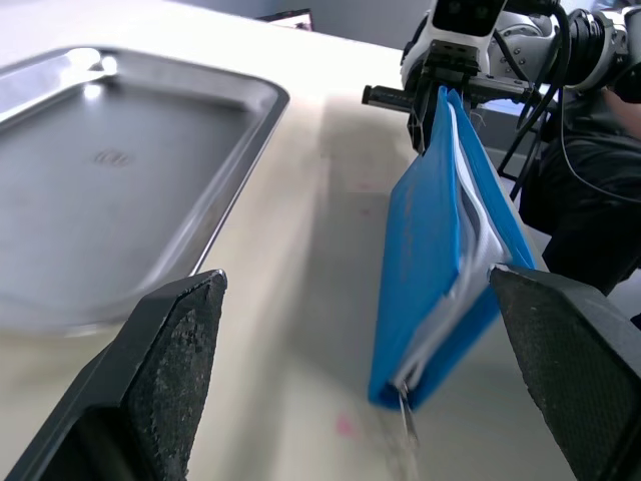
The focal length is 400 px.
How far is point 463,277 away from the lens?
11.4 centimetres

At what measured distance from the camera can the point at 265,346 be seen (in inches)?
6.69

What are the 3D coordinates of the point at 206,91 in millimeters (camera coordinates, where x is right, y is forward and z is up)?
(-110, 376, 145)

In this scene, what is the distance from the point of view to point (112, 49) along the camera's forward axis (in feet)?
1.187

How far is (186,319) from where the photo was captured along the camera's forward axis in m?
0.076

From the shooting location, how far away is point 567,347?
0.232 ft

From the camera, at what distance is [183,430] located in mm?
71

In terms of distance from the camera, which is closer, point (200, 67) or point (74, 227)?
point (74, 227)

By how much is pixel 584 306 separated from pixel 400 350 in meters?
0.079

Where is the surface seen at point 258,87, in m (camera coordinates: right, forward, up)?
(-0.058, 0.367, 0.145)

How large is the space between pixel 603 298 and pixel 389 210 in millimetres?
199

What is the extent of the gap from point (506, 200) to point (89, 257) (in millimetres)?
195

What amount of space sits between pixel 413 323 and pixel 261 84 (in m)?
0.300

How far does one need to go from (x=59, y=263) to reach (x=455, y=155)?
0.194 metres

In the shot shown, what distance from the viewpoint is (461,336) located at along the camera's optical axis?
12.9cm

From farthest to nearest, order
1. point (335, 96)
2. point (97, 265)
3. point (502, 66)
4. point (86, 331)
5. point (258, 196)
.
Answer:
point (335, 96) > point (502, 66) > point (258, 196) > point (97, 265) > point (86, 331)

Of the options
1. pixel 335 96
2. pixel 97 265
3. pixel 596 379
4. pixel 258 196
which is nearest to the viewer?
pixel 596 379

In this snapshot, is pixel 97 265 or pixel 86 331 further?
pixel 97 265

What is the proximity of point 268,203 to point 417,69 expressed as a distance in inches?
6.14

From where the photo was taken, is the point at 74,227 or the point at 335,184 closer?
the point at 74,227

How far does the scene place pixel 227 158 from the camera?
0.292 metres

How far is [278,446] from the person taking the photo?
14.2 cm

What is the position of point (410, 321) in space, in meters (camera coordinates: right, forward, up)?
(0.032, 0.140, -0.028)
